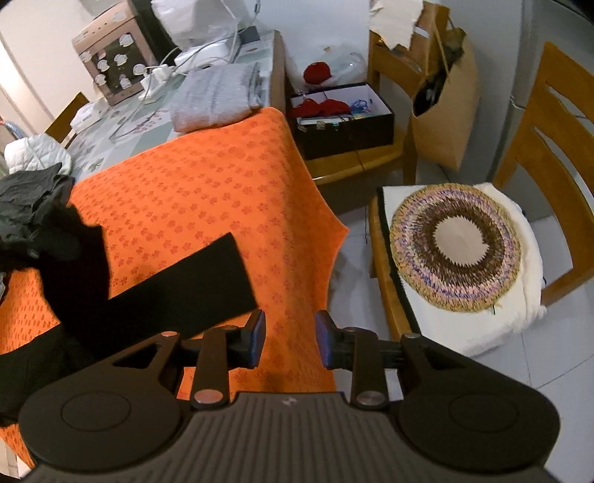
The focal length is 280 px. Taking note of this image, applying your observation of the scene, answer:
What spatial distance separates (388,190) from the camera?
2.279 ft

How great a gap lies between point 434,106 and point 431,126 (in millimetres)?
59

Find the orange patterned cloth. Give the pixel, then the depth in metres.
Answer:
[208,185], 0.345 metres

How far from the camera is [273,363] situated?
21.7cm

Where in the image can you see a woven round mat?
[456,245]

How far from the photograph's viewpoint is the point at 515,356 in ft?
2.39

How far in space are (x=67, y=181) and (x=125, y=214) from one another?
329mm

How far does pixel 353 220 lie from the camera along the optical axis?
1.21 meters

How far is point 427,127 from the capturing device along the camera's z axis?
21.60 inches

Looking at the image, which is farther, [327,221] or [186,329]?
[327,221]

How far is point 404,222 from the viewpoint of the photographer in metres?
0.63

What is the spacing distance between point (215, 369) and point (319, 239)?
557mm

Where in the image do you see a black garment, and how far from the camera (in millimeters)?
(167, 282), 277 millimeters

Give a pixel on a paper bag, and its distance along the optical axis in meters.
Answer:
(445, 97), 0.492 meters

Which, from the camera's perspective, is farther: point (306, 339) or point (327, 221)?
point (327, 221)

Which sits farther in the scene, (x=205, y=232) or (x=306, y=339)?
(x=205, y=232)

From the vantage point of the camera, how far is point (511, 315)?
453 mm

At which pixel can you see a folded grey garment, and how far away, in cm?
[219, 97], 40.2 cm

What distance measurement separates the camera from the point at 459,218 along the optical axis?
596mm

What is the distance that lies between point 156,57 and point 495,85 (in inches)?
42.91

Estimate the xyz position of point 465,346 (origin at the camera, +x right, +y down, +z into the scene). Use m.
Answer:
(0.359, 0.198, 0.464)

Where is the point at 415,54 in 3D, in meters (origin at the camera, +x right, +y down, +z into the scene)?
(0.358, -0.566, 0.594)
